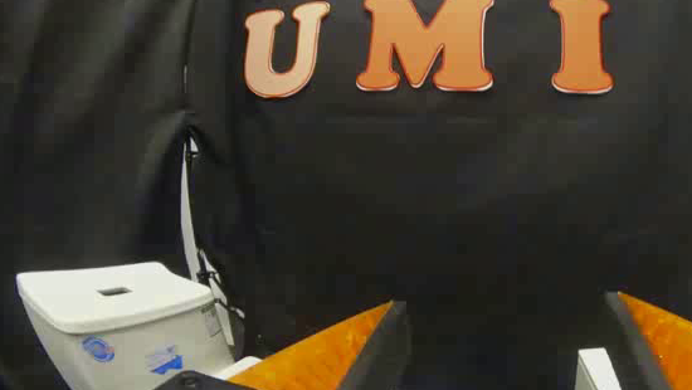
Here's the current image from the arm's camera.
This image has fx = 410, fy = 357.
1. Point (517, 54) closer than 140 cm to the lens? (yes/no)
yes
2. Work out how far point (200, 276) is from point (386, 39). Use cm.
139.5 cm
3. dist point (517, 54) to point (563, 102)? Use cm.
20.1 cm
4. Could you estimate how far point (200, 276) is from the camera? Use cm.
174.5 cm
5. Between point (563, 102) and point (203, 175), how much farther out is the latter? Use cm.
63.8 cm
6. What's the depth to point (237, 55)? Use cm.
140.3 cm
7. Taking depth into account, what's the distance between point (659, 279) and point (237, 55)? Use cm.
165.5 cm
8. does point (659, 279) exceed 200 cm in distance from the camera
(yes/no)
no
